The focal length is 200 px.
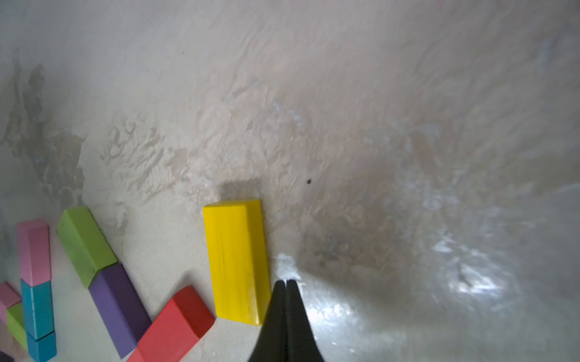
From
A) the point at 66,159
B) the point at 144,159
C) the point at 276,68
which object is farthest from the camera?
the point at 66,159

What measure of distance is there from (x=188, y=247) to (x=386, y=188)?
0.418 ft

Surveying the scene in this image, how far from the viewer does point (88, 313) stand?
8.00 inches

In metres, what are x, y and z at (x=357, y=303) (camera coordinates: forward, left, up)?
(0.097, -0.034, -0.055)

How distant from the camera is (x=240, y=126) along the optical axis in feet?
0.373

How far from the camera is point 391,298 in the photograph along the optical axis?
3.60 inches

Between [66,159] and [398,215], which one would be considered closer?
[398,215]

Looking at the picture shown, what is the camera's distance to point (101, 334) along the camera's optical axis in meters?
0.197

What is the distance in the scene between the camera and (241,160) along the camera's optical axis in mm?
115

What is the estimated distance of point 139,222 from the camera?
15.7cm

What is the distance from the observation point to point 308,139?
0.099 meters

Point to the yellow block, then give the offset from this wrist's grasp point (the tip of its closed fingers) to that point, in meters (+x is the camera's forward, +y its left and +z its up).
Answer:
(236, 260), offset (0.012, 0.027, 0.011)

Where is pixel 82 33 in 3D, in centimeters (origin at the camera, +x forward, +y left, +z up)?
(16.4, 16.4, 11.0)

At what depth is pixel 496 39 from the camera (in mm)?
71

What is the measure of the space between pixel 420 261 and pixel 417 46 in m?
0.081

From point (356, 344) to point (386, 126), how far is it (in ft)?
0.320

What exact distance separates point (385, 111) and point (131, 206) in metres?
0.185

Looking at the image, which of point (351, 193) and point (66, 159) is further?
point (66, 159)
